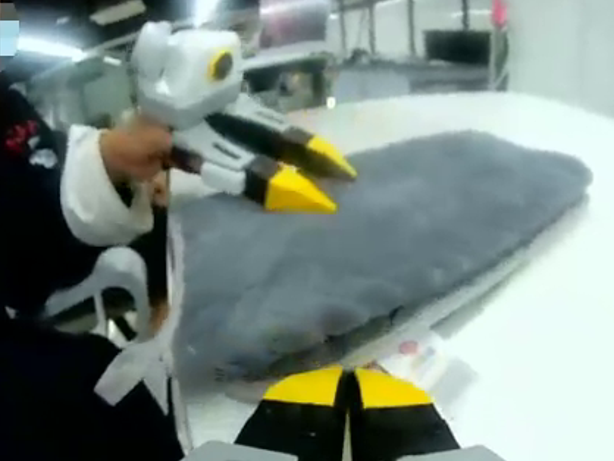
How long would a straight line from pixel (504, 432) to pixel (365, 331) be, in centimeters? About 7.7 centimeters.
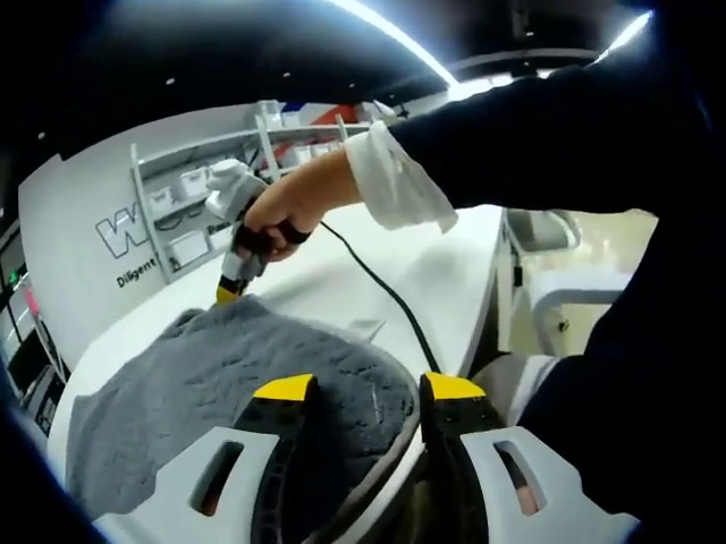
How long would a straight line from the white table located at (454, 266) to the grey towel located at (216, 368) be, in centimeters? About 25.1 centimeters.
